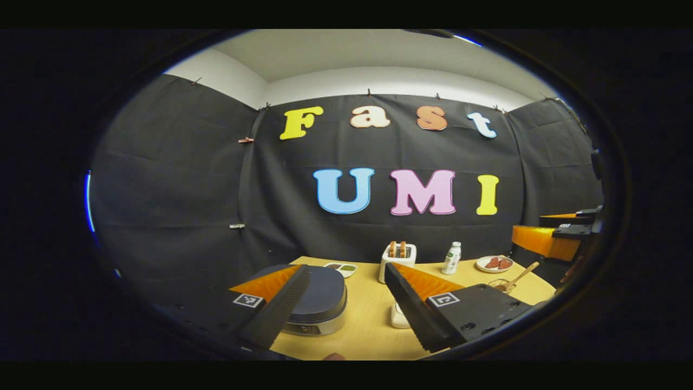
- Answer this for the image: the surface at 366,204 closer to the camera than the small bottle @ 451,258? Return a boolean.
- false
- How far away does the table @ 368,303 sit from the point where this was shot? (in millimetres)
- 495 millimetres.
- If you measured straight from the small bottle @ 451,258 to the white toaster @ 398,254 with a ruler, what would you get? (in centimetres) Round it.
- Straight line: 26 centimetres.
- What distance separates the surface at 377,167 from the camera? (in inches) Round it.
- 37 inches from the camera.
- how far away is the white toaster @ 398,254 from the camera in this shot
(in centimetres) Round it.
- Maybe 67 centimetres.
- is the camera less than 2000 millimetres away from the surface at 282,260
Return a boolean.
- true
